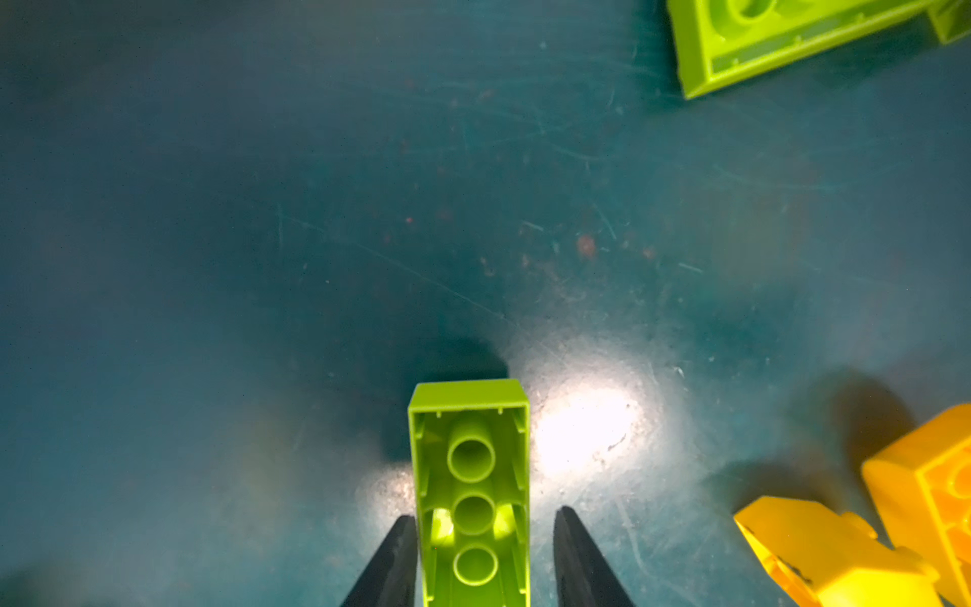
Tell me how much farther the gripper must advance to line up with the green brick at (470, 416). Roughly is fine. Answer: Something like 13 millimetres.
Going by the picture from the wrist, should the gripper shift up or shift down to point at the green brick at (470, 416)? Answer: Up in the wrist-cam view.
